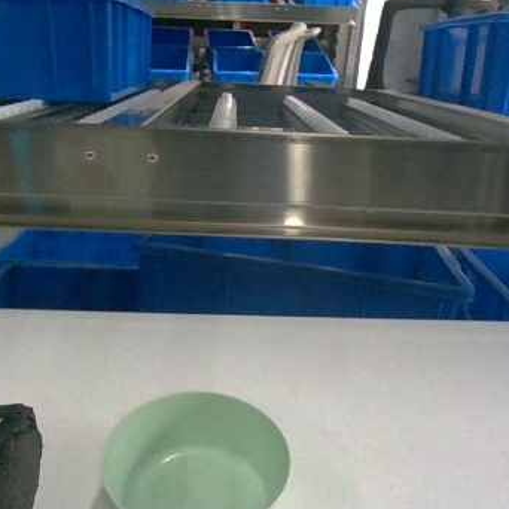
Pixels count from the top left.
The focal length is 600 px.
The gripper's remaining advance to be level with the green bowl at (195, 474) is 23 centimeters.
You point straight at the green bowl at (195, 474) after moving 4 centimeters left and 25 centimeters down.
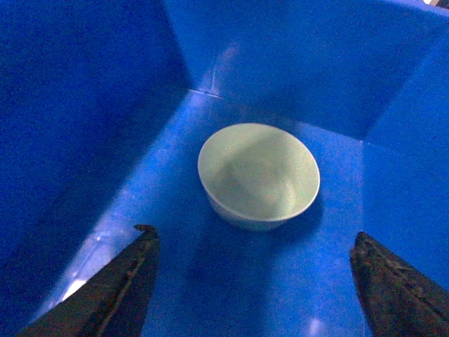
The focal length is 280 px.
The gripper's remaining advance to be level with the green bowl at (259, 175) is 20 centimeters.
